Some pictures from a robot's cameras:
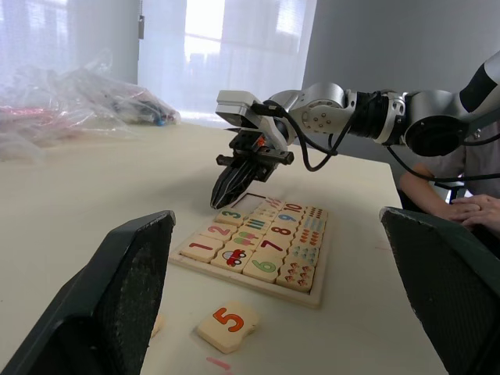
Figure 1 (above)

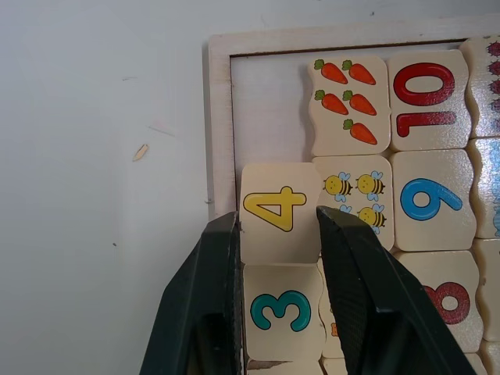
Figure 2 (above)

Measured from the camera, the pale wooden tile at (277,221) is 100 millimeters away.
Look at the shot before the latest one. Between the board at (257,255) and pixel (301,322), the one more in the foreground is pixel (301,322).
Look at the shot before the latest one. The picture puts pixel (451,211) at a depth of 831 millimeters.
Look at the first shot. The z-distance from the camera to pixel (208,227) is 310 millimeters.
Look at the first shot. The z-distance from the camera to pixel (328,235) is 342 millimeters.
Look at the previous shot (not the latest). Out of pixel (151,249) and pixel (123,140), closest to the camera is pixel (151,249).
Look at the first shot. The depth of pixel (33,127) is 466 millimeters.
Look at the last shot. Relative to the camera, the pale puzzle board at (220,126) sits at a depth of 117 millimeters.
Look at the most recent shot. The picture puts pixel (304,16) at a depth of 116 millimeters.
